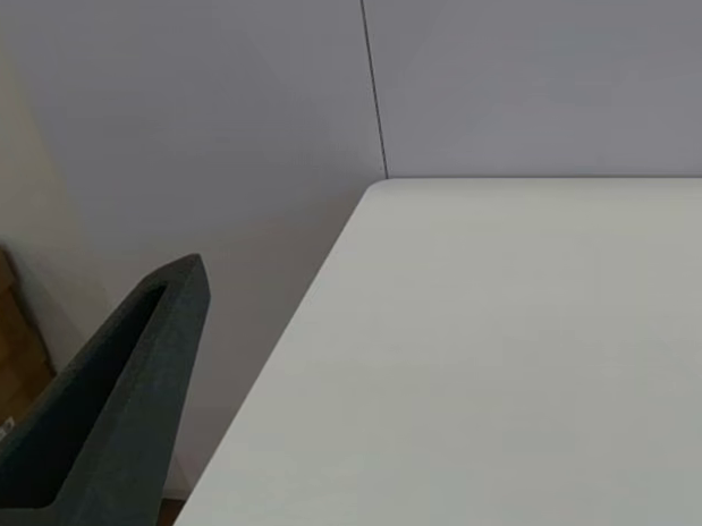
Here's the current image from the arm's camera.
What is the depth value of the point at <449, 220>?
70.4cm
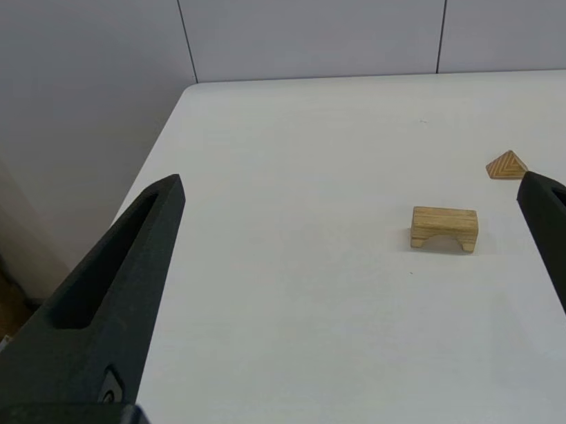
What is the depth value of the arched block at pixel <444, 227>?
40.1cm
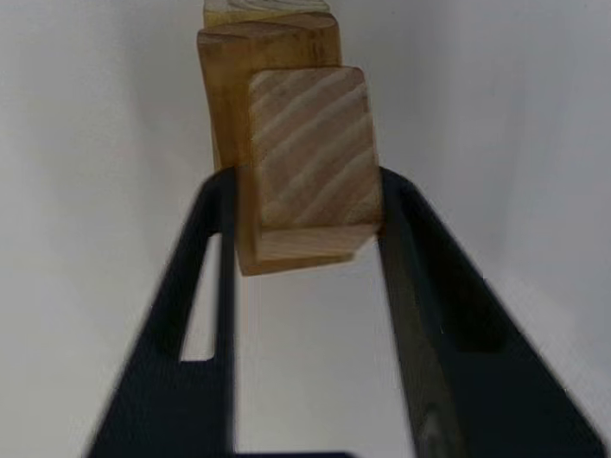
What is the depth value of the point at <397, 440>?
25.6cm
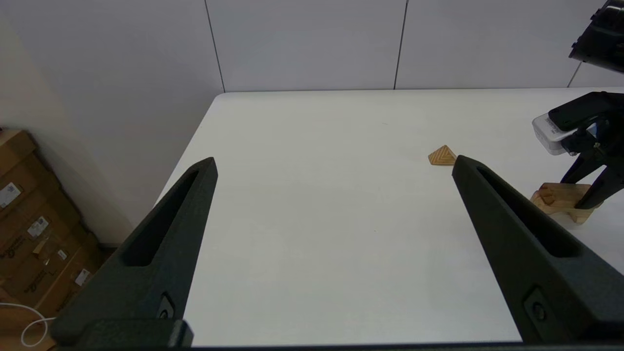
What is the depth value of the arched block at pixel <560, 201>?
39.0cm
